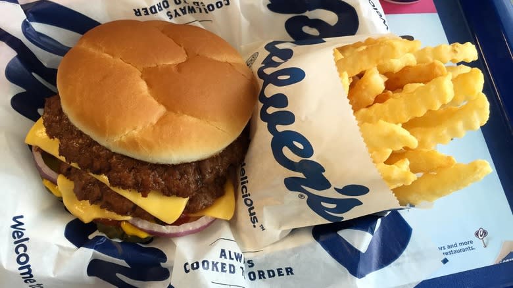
How far is the french fries from me, looking through this camera? Write numbers in words.
Thirty-two centimetres
Determine whether the white paper wrapper @ column 303, row 148 is located at a distance greater than 80 centimetres from the camera.
No
Taking depth into account, what's the distance between the white paper wrapper @ column 303, row 148 and the golden brown bun @ column 156, row 89? Write numbers in words.
Nine centimetres
Compute the depth of the crinkle-cut fry @ column 442, row 182 in camera coordinates. Write numbers in words.
Thirty-three centimetres
Is the golden brown bun @ column 156, row 89 more than 30 centimetres from where the picture was taken?
Yes
The beef patty @ column 137, row 170 closer than 83 centimetres to the lens?
Yes
camera distance: point column 92, row 14 less than point column 194, row 122?
No
what depth is point column 22, row 213 at
Write numbers in words.
Thirty-eight centimetres
